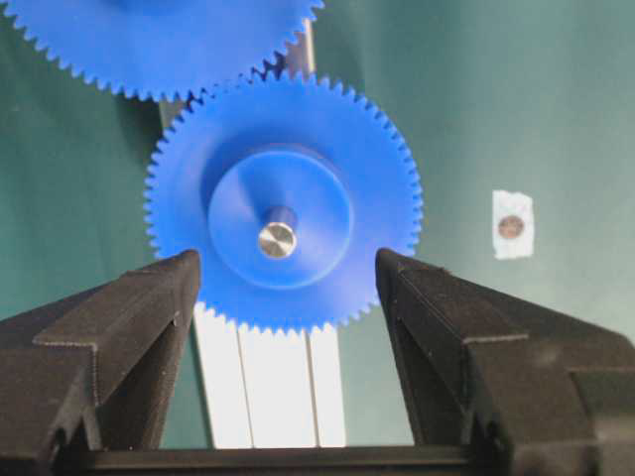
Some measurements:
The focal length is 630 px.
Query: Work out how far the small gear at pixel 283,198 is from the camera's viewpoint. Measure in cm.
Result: About 22.2 cm.
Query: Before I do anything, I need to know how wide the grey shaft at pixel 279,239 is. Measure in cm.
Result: It's about 1.1 cm across.
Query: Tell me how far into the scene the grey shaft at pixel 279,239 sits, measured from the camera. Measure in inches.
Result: Maybe 8.1 in.
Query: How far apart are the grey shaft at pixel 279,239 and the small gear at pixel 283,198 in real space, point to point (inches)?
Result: Just about 0.8 in.
